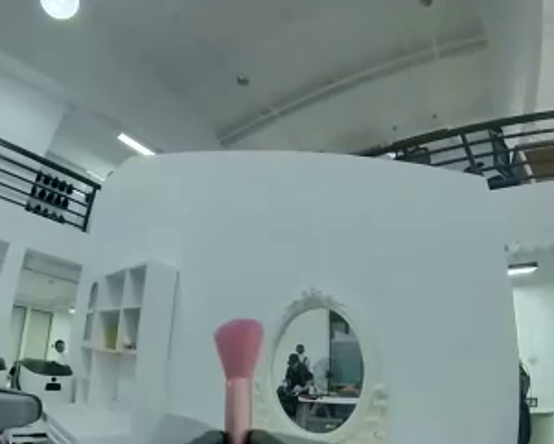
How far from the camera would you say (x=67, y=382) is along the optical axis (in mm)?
1905

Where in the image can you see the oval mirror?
[317,365]

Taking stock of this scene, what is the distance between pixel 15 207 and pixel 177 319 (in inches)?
108.88

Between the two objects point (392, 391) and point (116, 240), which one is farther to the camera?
point (116, 240)

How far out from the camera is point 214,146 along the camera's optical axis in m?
6.426

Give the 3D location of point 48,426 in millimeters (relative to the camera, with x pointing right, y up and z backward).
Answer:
(-1464, -1234, -1092)

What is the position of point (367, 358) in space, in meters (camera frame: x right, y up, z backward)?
(0.387, -0.537, -1.034)

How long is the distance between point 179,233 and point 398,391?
5.883 feet

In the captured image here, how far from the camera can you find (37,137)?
3368mm

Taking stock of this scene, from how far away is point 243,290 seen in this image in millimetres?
1520

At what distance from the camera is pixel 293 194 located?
5.380 feet

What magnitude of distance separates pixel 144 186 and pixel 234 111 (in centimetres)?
371.3

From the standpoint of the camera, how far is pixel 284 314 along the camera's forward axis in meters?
1.306

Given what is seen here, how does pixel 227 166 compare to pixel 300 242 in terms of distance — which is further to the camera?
pixel 227 166

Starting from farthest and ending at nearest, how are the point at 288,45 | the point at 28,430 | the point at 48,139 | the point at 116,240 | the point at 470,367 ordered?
1. the point at 288,45
2. the point at 48,139
3. the point at 116,240
4. the point at 28,430
5. the point at 470,367

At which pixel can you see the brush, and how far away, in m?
[238,384], 0.100 m

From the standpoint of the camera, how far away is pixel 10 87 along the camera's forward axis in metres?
3.161

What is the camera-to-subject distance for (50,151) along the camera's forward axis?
4.042m

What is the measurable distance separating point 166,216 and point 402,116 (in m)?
5.121
